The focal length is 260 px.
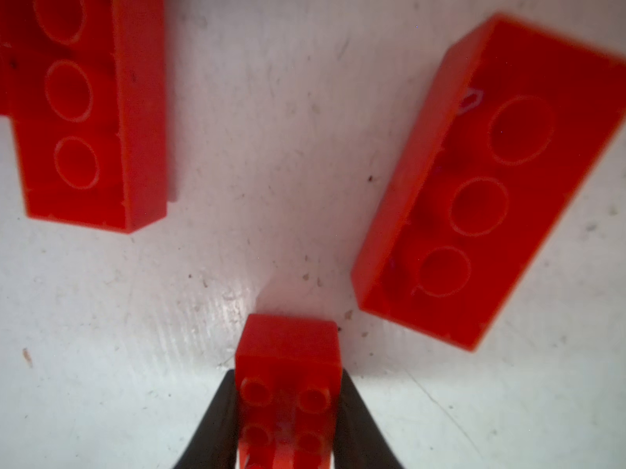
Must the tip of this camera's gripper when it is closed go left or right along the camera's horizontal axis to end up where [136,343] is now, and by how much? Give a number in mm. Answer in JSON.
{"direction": "left", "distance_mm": 67}

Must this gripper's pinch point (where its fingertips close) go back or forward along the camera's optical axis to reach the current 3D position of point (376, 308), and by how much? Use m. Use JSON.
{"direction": "back", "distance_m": 0.021}

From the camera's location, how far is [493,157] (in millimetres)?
64

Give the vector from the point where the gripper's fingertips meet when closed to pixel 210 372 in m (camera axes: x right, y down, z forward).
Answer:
(-0.035, 0.005, 0.015)

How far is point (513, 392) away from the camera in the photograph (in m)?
0.108

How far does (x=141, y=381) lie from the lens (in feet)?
0.368

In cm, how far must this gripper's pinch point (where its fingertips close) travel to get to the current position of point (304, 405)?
1.9

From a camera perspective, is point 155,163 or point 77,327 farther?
point 77,327

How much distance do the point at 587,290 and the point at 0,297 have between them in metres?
0.226

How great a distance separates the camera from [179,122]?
8.2 cm

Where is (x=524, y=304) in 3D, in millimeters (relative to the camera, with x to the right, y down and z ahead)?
(71, 22, 98)

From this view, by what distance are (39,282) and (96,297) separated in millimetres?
26

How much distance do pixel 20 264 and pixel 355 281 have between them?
0.135 m

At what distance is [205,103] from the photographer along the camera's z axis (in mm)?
80

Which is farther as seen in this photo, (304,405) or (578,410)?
(578,410)

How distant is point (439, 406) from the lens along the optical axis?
0.111 metres

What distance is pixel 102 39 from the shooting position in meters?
0.061

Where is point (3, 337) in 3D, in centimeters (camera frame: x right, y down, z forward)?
(-14.4, 4.5, 10.7)

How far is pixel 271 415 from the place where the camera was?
8.2 cm

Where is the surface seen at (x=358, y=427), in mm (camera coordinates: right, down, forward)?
(11, 46, 69)

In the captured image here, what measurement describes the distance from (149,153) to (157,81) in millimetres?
19

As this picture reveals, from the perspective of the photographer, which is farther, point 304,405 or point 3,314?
point 3,314

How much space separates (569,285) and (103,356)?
18.1 cm

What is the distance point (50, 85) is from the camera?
60 millimetres
